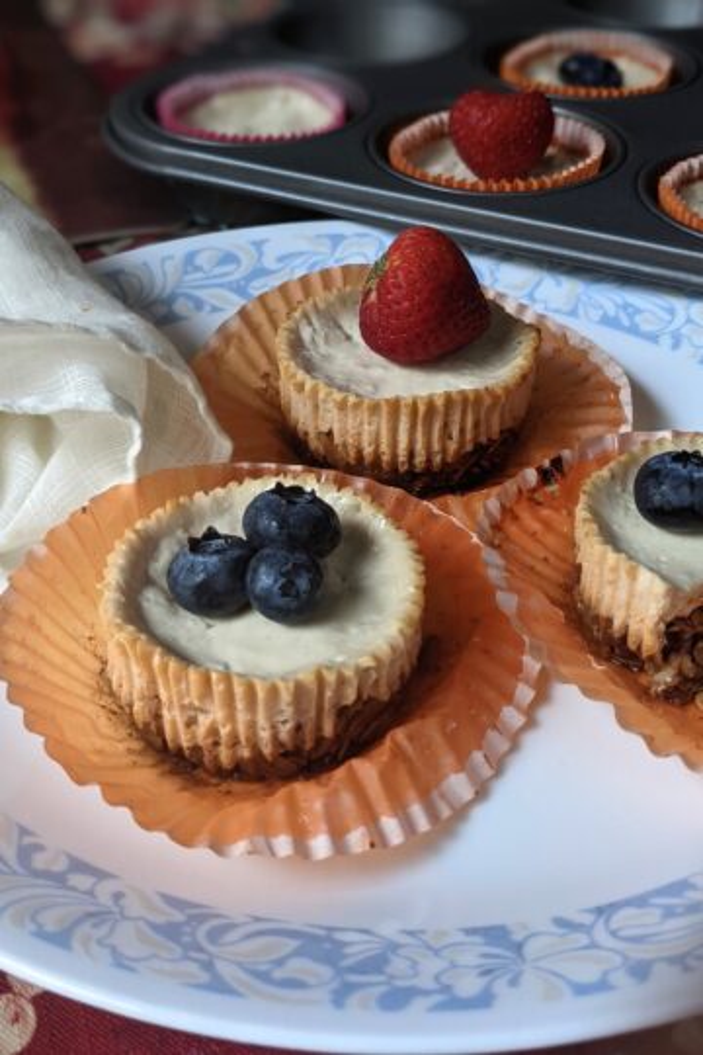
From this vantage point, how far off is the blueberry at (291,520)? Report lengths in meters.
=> Roughly 0.406 meters
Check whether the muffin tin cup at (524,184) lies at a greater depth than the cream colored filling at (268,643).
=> Yes
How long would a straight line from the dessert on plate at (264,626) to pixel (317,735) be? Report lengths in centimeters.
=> Roughly 2.5 centimeters
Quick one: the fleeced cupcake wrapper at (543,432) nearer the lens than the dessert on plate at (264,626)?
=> No
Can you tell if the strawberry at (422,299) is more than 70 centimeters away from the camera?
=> No
